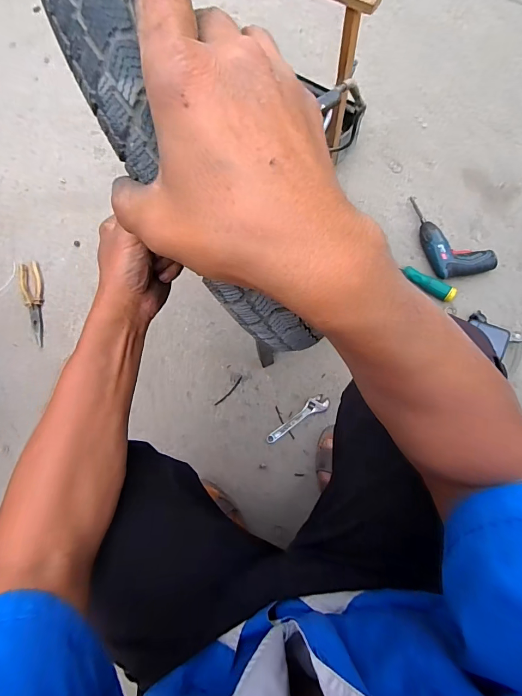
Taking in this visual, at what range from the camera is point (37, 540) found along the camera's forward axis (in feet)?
0.97

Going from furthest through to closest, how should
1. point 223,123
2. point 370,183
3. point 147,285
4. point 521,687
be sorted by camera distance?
point 370,183 > point 147,285 > point 521,687 > point 223,123

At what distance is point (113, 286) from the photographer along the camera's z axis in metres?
0.34

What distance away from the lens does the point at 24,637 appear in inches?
9.44

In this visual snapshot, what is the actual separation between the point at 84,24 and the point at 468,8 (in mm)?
1005

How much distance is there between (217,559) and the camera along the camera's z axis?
42.7cm

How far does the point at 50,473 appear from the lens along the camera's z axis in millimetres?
312

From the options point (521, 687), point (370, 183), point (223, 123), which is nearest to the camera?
point (223, 123)

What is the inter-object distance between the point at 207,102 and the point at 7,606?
339 millimetres

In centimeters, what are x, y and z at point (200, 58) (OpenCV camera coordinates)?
(-2.3, -10.8, 13.6)

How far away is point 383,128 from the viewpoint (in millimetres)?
773

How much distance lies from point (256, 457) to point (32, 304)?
0.57m

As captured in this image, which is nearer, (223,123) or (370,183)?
(223,123)

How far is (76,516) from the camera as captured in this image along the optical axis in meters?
0.32

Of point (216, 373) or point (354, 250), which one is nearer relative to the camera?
point (354, 250)

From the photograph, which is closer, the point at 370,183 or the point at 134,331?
the point at 134,331

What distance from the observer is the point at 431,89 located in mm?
778

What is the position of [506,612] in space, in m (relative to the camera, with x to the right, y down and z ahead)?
(0.136, 0.147, 0.202)

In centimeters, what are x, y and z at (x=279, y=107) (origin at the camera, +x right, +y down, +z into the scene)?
(0.8, -9.9, 15.0)

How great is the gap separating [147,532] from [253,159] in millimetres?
407

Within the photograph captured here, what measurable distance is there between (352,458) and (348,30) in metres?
0.54

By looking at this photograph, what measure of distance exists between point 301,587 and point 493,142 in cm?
87.3

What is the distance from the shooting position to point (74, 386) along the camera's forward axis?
1.079 feet
